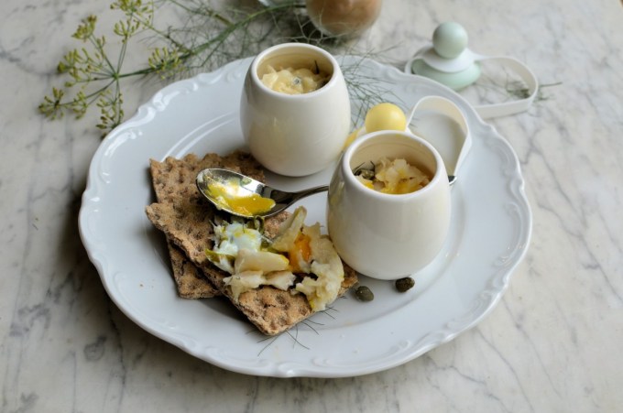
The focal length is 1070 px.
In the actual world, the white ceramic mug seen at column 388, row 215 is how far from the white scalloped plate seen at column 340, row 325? ~7.0 cm.
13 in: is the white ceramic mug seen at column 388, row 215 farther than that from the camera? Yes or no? Yes.
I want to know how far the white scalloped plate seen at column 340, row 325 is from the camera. ~60.2 cm.
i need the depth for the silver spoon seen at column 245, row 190 ~65.9 cm.
